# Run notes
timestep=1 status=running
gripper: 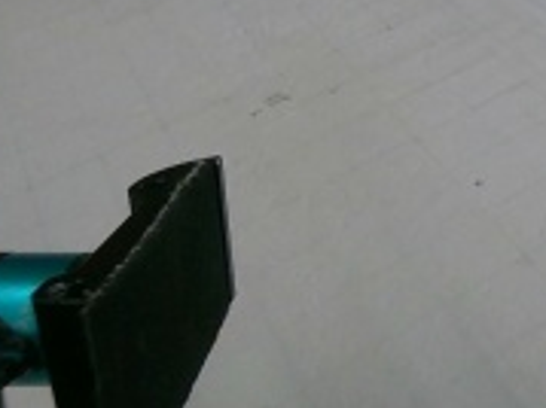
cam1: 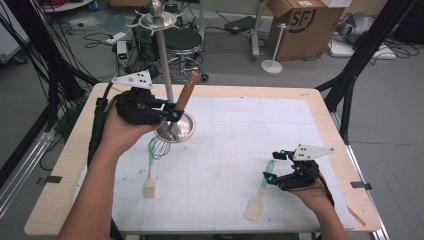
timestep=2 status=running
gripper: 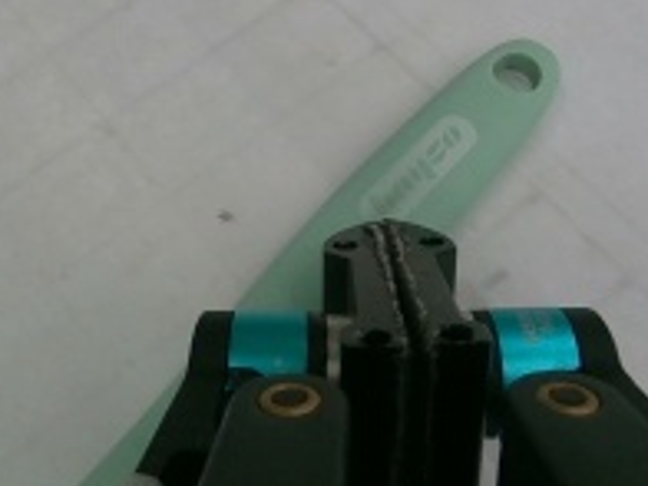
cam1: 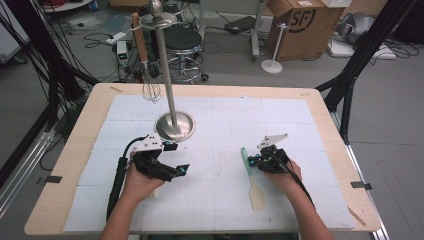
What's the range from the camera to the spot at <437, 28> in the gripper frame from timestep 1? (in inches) 10.0 in.
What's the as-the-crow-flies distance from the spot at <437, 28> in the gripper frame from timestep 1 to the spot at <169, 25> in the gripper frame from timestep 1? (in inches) 4.5 in.
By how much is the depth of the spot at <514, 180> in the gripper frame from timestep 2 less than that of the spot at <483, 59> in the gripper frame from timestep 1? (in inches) 4.6 in.
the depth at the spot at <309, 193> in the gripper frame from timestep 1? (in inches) 8.5 in.
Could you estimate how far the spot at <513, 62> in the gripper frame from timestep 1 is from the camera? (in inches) 9.1 in.
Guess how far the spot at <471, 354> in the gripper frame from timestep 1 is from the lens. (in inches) 6.6 in.
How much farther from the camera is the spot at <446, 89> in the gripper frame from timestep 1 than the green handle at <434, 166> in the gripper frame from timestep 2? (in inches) 4.5 in.
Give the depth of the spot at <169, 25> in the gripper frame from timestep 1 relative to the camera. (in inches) 11.5 in.
